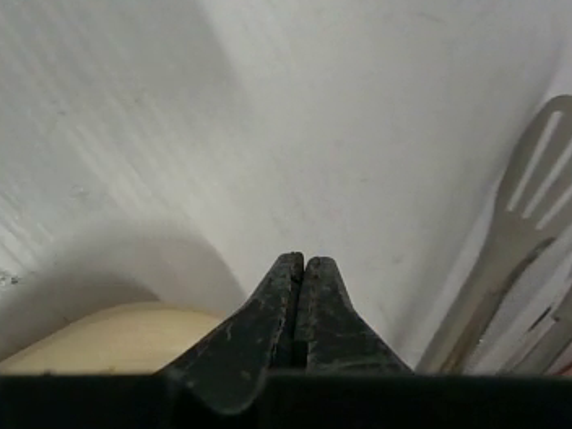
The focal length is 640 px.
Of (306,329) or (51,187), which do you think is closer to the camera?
(306,329)

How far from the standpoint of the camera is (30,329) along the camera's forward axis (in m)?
0.180

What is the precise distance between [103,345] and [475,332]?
6.04 inches

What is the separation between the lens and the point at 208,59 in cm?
17.0

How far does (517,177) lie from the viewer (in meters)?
0.256

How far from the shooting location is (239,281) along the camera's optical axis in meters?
0.213

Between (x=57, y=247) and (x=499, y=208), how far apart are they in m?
0.174

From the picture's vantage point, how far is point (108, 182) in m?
0.172

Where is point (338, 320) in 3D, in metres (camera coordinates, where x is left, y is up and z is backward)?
(-0.008, -0.017, -0.101)

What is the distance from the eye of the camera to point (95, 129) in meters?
0.163

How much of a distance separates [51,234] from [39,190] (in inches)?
0.52

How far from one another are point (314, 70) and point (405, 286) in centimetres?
11.3

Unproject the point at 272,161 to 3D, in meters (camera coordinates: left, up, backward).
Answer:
(0.004, 0.016, -0.197)

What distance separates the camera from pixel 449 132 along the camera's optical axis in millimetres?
234

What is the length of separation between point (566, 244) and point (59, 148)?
263 mm

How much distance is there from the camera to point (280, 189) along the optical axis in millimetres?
204

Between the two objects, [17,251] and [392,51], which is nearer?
[17,251]

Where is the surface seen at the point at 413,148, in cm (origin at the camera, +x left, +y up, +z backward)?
(-4.6, 2.4, -22.9)

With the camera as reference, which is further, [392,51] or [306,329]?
[392,51]

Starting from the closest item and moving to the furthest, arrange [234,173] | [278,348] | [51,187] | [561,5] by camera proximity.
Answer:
[278,348] → [51,187] → [234,173] → [561,5]

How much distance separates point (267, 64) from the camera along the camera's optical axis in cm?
18.0

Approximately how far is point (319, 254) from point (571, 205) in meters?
0.099

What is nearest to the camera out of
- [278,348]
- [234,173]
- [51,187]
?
[278,348]
